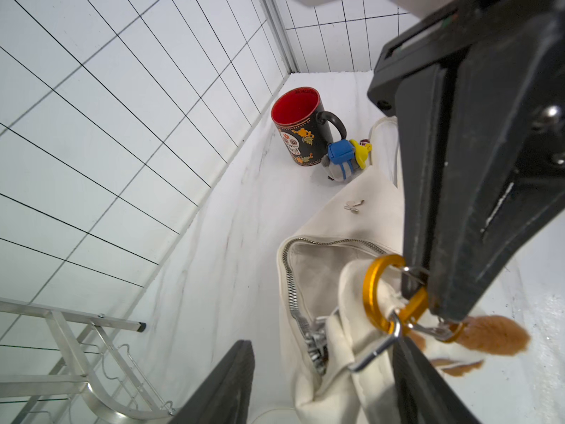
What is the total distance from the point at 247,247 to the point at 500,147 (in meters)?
0.433

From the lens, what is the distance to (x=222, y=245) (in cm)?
49.0

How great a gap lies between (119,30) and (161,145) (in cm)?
18.2

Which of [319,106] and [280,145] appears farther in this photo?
[280,145]

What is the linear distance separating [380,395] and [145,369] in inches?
18.21

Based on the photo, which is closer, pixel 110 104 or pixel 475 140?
pixel 475 140

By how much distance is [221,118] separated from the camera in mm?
630

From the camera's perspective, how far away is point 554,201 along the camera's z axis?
0.180ft

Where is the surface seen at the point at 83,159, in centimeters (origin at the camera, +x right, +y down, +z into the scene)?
(-32.2, -8.0, 43.5)

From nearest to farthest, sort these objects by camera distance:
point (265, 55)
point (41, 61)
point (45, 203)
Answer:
point (41, 61), point (45, 203), point (265, 55)

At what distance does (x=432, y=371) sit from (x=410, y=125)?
0.077m

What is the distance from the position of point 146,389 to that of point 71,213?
0.293 meters

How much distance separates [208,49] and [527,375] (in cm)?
75.7

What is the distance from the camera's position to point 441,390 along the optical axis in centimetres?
5.8

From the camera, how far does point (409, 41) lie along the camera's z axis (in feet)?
0.319

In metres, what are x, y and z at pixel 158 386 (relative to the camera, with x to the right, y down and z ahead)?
(-0.192, 0.257, 0.400)

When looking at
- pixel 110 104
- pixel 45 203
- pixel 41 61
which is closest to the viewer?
pixel 41 61

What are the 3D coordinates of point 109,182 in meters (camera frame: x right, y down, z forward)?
(-0.307, -0.049, 0.470)

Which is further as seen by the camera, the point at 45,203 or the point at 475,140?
the point at 45,203

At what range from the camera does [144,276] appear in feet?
1.797

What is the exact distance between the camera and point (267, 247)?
0.445 m

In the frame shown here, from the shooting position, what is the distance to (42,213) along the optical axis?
16.13 inches

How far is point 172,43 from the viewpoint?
507mm
